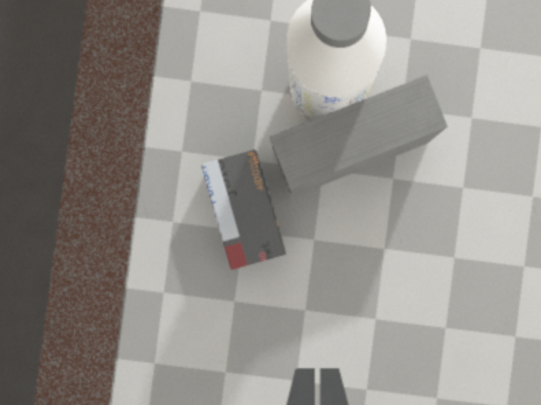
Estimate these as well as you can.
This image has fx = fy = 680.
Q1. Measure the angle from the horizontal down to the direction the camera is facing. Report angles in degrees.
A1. approximately 85 degrees

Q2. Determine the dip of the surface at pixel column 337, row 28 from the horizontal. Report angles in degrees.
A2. approximately 0 degrees

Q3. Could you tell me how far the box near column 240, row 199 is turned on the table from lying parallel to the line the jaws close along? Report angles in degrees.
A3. approximately 74 degrees

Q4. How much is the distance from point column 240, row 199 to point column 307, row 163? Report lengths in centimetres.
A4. approximately 6.2 centimetres

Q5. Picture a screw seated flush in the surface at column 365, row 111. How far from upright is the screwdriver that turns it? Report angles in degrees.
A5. approximately 0 degrees

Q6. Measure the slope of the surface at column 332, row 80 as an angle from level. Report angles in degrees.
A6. approximately 65 degrees

